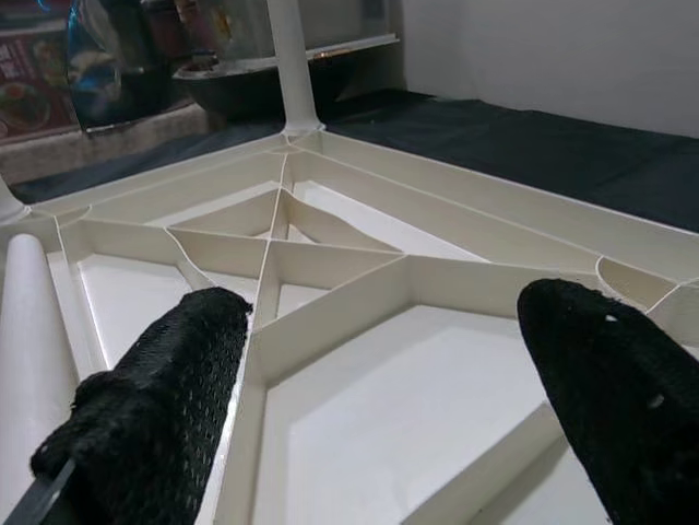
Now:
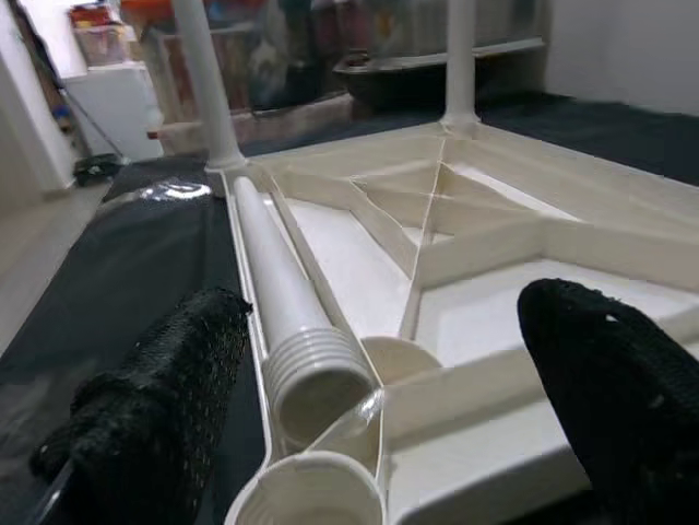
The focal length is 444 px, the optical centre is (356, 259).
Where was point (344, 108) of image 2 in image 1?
[199, 118]
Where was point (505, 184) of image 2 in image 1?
[356, 210]
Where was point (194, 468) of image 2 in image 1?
on the gripper
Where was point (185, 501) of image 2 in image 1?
on the gripper
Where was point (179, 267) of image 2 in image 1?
out of view
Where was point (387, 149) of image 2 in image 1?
[220, 174]
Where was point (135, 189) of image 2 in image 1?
out of view
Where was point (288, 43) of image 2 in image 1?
[118, 46]
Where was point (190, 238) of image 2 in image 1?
out of view
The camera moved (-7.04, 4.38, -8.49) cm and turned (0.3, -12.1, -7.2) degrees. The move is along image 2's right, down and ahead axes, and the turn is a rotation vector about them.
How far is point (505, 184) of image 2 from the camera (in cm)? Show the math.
In image 1: (356, 210)
Lens distortion: small
With the camera's turn undone = (356, 210) rotated by (-0.3, 12.1, 7.2) degrees = (457, 218)
Shift in x = 457 - 505 = -48 px
Pixels from centre = 457 - 356 = 101 px
Depth = (focal length × move right - pixels from centre × move ahead) / shift = (444 × (-7.04) - 101 × (-8.49)) / (-48) = (-3125.76 - (-857.49)) / (-48) = -2268.27 / (-48) = 47.3 cm
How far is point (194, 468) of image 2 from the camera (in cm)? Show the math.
In image 1: it moves with the camera, so can't triangulate
Estimated depth ≈ 7.0 cm
